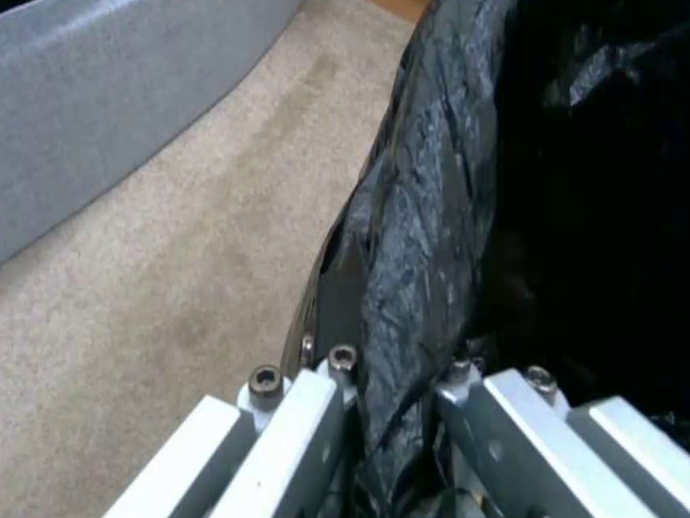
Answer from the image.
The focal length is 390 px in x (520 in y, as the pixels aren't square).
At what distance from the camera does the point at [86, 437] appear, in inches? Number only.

15.1

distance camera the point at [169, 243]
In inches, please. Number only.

19.8

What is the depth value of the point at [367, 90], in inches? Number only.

28.4

